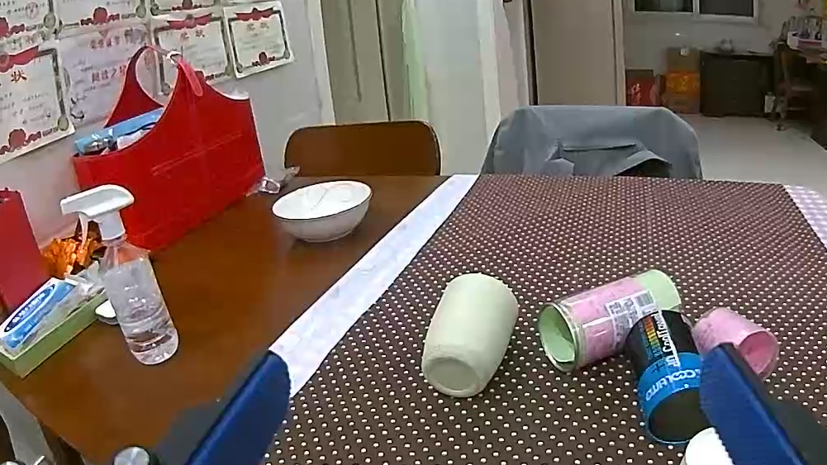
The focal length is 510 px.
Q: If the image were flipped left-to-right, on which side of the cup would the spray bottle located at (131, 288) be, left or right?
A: right
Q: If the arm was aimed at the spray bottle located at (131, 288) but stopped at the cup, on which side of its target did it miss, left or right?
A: right
